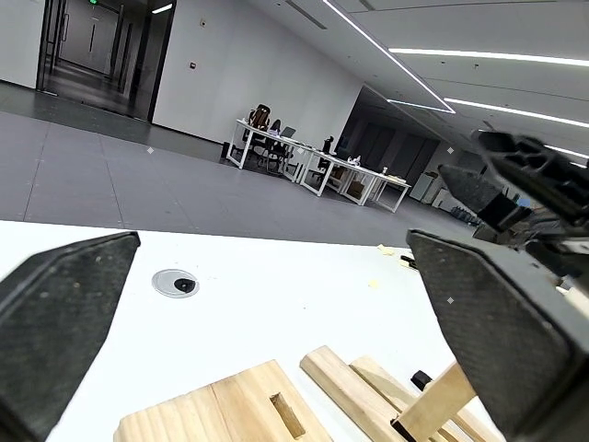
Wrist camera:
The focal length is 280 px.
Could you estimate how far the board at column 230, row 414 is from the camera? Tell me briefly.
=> Somewhere near 21.6 centimetres.
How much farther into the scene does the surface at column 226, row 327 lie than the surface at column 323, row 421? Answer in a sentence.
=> The surface at column 226, row 327 sits 7.1 centimetres further back.
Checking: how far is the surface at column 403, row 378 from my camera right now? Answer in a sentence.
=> It's about 36.6 centimetres away.
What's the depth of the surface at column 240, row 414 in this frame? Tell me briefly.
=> 21.8 centimetres from the camera.
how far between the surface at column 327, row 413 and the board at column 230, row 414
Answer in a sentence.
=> They're about 10.1 centimetres apart.
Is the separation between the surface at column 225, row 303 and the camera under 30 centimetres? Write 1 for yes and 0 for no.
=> 0
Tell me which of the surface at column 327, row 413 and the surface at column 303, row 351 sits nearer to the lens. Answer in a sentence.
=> The surface at column 327, row 413 is closer.
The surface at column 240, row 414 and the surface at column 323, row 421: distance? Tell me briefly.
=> Best guess: 8.6 centimetres.
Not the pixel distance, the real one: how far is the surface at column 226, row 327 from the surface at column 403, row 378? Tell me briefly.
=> Approximately 24.0 centimetres.
